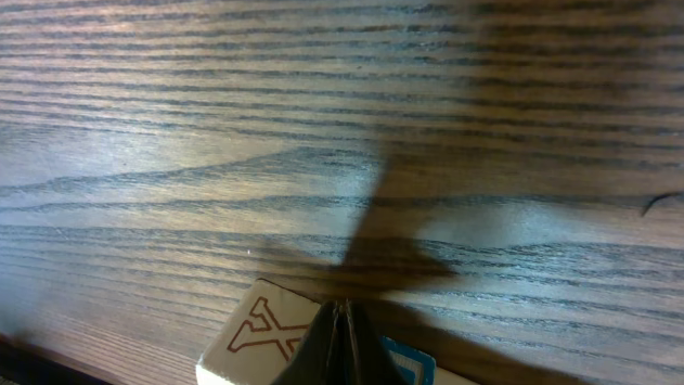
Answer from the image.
Prompt: which one closer to camera, the x-marked block at pixel (259, 332) or the spot at (385, 167)?
[A] the spot at (385, 167)
[B] the x-marked block at pixel (259, 332)
Response: A

Prompt: Is the spot at (248, 56) more distant from the camera than 50 mm?
[A] Yes
[B] No
Response: A

Prompt: How far off is the spot at (44, 25) from whoever took this picture?
[A] 140 mm
[B] 80 mm
Response: B

Prompt: Figure out whether the spot at (152, 242) or the spot at (170, 350) is nearer the camera.
[A] the spot at (152, 242)
[B] the spot at (170, 350)
Response: A

Prompt: I want to know how far the spot at (478, 118) is from the camera.
[A] 60 mm
[B] 30 mm
[C] 120 mm
[D] 15 mm
Response: A

